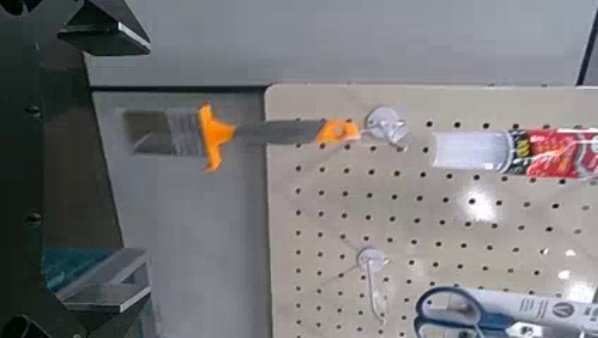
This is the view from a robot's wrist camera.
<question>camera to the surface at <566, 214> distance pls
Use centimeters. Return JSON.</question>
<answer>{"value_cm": 33.7}</answer>
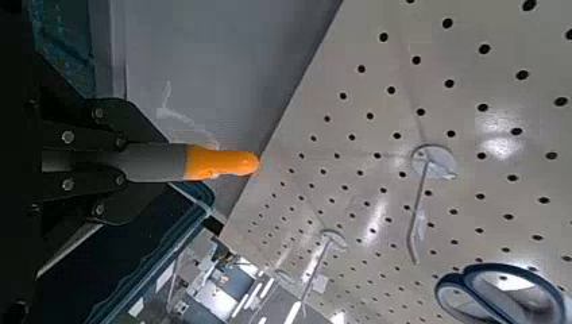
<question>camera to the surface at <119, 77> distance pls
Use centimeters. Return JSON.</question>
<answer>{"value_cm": 22.5}</answer>
